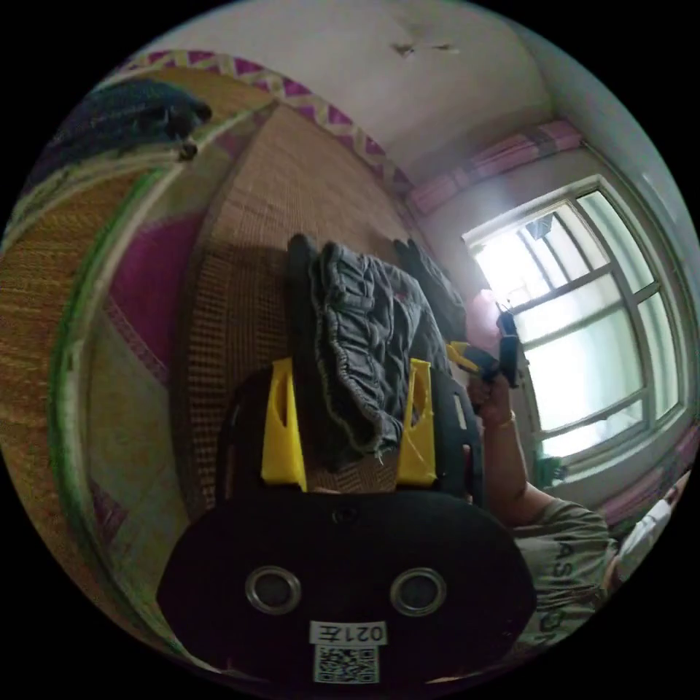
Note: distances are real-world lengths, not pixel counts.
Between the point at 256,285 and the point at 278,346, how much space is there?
9.1 centimetres

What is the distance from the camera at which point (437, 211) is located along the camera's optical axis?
173.5cm

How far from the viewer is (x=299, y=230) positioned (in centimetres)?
35.4

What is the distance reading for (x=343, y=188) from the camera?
0.656 meters

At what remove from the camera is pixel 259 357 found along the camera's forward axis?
228mm

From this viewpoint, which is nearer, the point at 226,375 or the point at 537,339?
the point at 226,375

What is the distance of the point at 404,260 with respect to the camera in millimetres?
733

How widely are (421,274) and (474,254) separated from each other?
4.951ft

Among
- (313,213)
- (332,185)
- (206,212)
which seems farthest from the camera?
(332,185)

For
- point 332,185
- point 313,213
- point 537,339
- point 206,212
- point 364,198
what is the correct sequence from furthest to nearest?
point 537,339 → point 364,198 → point 332,185 → point 313,213 → point 206,212

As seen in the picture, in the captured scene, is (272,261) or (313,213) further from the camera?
(313,213)

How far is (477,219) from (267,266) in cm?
218.3

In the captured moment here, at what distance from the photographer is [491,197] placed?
1.366 metres

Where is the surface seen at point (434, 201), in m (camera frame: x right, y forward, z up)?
(0.855, 1.681, 1.616)

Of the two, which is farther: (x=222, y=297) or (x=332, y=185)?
(x=332, y=185)

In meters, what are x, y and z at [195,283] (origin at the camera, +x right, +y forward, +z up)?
(-0.181, 0.187, 0.085)

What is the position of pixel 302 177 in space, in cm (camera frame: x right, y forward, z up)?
(-14.3, 44.6, 51.3)

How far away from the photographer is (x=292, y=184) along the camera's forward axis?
393 millimetres

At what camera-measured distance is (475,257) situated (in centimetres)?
160.9

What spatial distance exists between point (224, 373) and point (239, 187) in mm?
340

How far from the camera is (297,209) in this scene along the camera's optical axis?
0.375 meters

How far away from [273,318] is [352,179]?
3.313ft

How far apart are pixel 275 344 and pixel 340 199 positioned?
24.30 inches
